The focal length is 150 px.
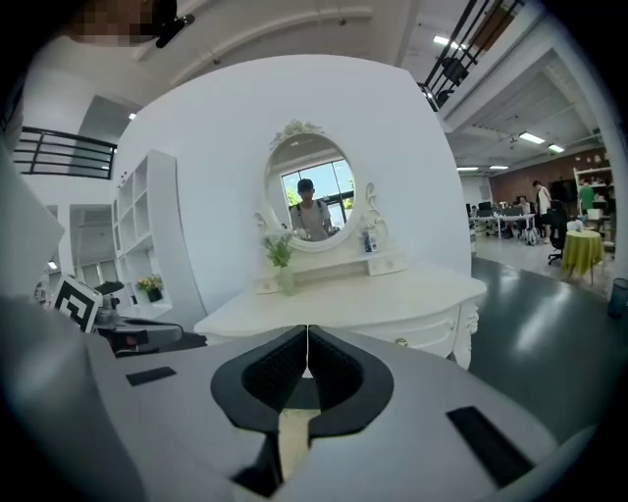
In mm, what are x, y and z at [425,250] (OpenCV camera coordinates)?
(571, -5, 645)

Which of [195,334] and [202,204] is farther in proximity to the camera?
[202,204]

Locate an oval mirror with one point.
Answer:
(308, 191)

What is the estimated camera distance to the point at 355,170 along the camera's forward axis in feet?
2.083

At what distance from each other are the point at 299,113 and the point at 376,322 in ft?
3.297

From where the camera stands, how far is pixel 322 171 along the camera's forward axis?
0.696 metres

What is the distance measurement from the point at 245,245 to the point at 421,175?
3.303 ft

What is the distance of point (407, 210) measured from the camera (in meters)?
0.636

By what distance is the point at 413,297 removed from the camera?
35.8 cm

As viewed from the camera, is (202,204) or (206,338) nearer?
(206,338)

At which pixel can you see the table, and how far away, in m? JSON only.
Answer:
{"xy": [384, 304], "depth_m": 0.374}

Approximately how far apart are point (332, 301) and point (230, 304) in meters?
0.483

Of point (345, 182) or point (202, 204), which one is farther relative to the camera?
point (202, 204)

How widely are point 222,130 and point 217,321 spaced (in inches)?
43.51

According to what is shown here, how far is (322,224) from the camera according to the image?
2.397 feet

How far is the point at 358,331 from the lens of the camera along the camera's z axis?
349 mm

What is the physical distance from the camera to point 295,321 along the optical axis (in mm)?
397

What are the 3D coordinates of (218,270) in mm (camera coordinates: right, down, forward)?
(-601, 119, 855)

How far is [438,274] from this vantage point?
0.433 meters
